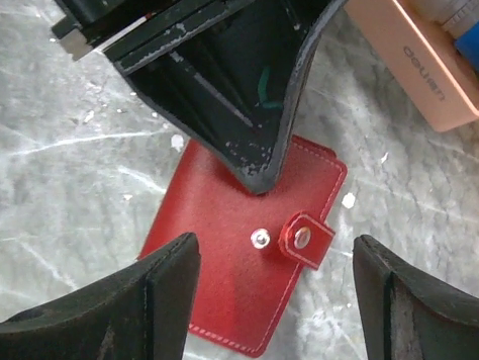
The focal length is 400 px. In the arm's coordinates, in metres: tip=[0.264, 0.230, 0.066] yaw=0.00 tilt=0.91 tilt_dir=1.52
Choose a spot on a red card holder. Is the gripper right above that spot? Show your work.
Red card holder: at (259, 241)
Where the gripper would land: (279, 233)
Error right in the picture ≈ -0.009 m
Error up in the picture ≈ -0.005 m
Picture right, in the arm's axes = (cos(yaw), sin(yaw)) = (cos(0.00), sin(0.00)) = (1.000, 0.000)
Picture up, in the arm's axes = (-sin(yaw), cos(yaw)) = (0.000, 1.000)
Move = error right × picture right + error up × picture up = -0.009 × (1.000, 0.000) + (-0.005) × (0.000, 1.000) = (-0.009, -0.005) m
New position = tip + move = (0.264, 0.230) + (-0.009, -0.005) = (0.255, 0.225) m
Length of the move = √((-0.009)² + (-0.005)²) = 0.010 m
Lined up (within 0.02 m)? 0.010 < 0.02, so yes
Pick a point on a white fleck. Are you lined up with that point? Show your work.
White fleck: at (349, 200)
Where the gripper would land: (279, 233)
Error right in the picture ≈ 0.038 m
Error up in the picture ≈ 0.015 m
Picture right, in the arm's axes = (cos(yaw), sin(yaw)) = (cos(0.00), sin(0.00)) = (1.000, 0.000)
Picture up, in the arm's axes = (-sin(yaw), cos(yaw)) = (0.000, 1.000)
Move = error right × picture right + error up × picture up = 0.038 × (1.000, 0.000) + 0.015 × (0.000, 1.000) = (0.038, 0.015) m
New position = tip + move = (0.264, 0.230) + (0.038, 0.015) = (0.302, 0.245) m
Length of the move = √(0.038² + 0.015²) = 0.041 m
Lined up (within 0.02 m)? 0.041 ≥ 0.02, so no
